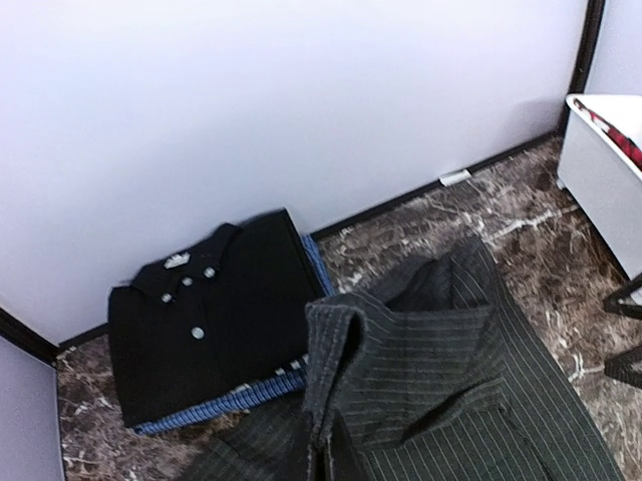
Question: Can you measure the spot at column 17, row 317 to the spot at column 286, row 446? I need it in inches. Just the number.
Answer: 18.7

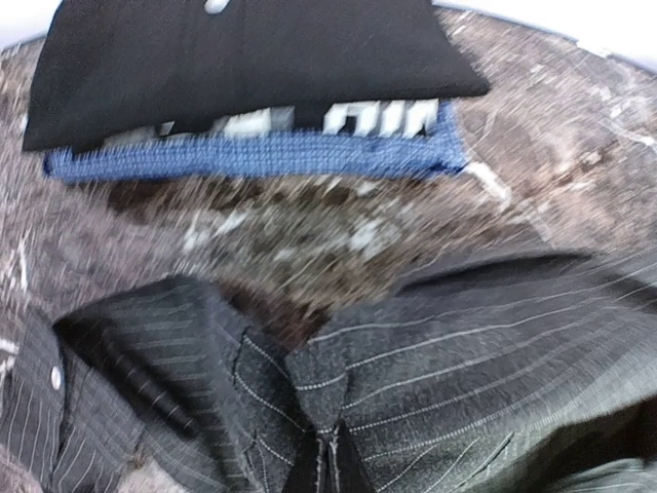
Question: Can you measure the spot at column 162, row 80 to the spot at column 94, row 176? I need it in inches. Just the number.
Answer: 4.1

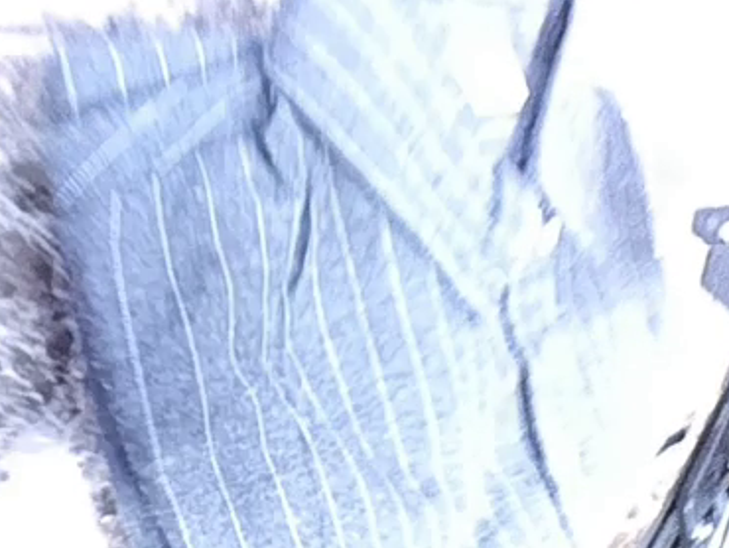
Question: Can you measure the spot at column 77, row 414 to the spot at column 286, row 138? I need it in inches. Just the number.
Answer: 3.2

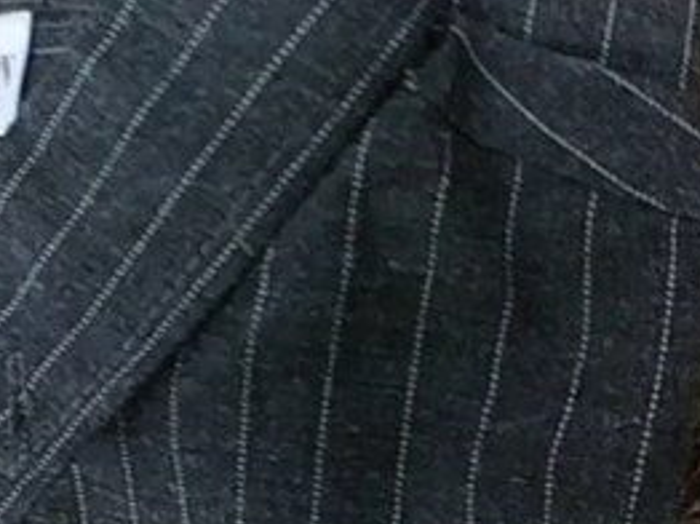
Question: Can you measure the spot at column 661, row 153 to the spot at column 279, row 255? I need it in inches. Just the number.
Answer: 2.1

